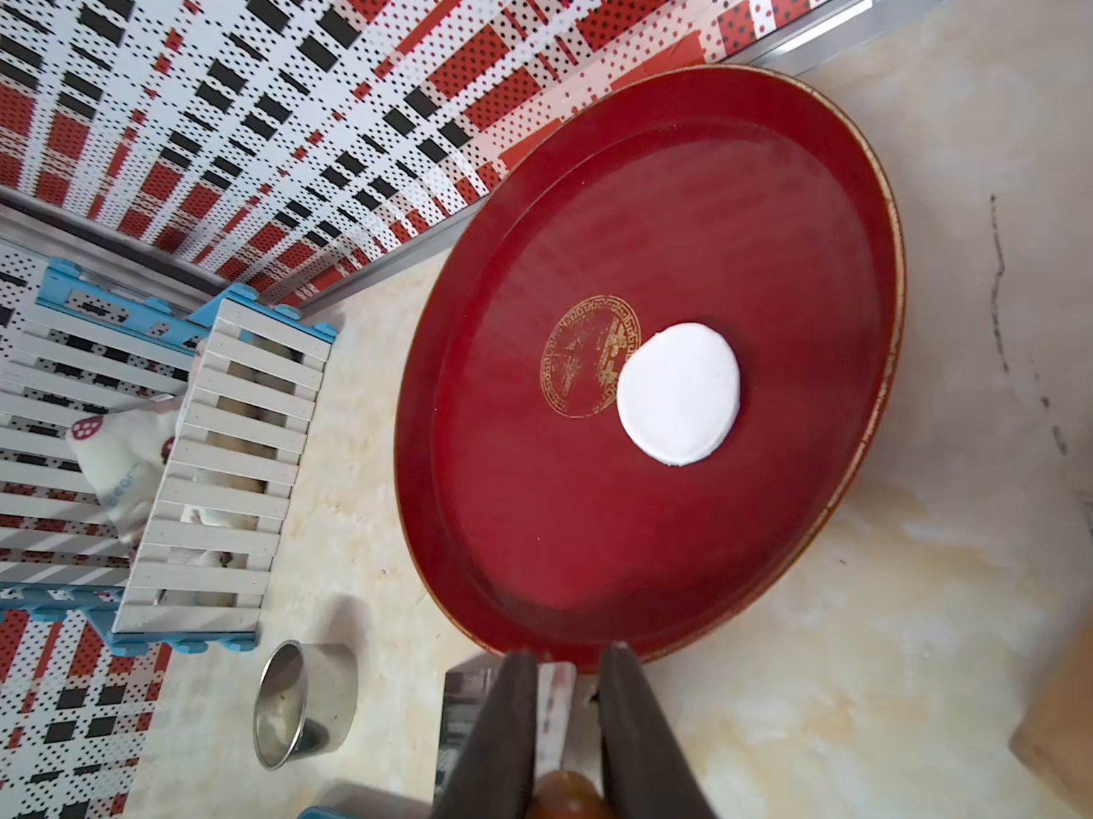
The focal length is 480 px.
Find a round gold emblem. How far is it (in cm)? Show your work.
Position in the image: (586, 356)
Edge pixels: (560, 415), (614, 296)
Apparent size = √((614 - 560)² + (415 - 296)²) = 131 px
True size ≈ 7.1 cm
Distance = focal length × true size / apparent size = 480 × 7.1 / 131 = 26.0 cm
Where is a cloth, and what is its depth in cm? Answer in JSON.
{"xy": [122, 455], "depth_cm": 53.8}
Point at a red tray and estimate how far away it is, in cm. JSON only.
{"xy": [542, 529], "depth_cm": 26.1}
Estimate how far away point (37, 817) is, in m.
0.49
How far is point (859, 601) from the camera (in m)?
0.17
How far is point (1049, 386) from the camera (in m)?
0.15
